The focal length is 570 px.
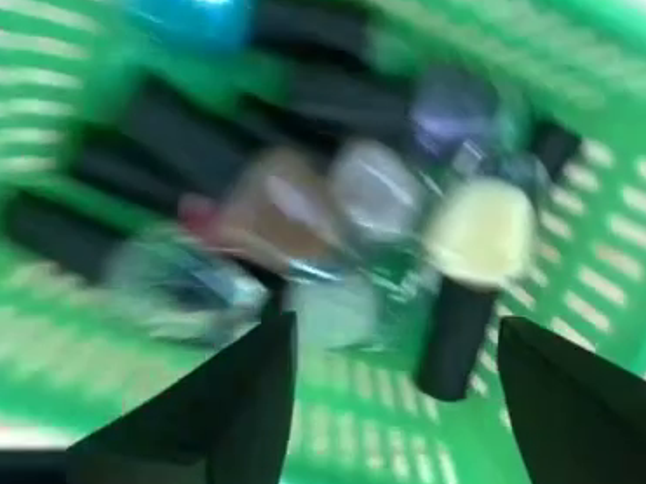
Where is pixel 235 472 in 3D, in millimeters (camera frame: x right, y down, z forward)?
(-11, 28, 69)

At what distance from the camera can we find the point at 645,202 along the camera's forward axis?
12.0cm

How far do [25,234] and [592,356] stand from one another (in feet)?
0.376

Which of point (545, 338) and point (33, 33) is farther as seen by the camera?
point (33, 33)

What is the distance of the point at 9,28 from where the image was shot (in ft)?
0.360

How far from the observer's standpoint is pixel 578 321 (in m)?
0.128

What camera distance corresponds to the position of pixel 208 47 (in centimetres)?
12.2

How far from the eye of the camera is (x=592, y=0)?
0.090m

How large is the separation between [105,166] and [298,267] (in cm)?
4.8

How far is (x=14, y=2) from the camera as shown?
10.8cm

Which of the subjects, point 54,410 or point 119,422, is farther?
point 54,410

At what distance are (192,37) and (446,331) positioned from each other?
0.087 m

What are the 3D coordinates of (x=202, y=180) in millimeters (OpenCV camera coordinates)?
(-25, -13, 121)

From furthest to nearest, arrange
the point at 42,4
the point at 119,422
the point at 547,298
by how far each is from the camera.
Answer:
the point at 547,298 → the point at 42,4 → the point at 119,422

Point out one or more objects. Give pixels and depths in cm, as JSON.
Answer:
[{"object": "dark cap", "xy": [444, 343], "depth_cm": 13.5}]

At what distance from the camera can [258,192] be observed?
4.71 inches

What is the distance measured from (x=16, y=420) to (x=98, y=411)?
0.045 ft

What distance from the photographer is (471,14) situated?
0.113 metres
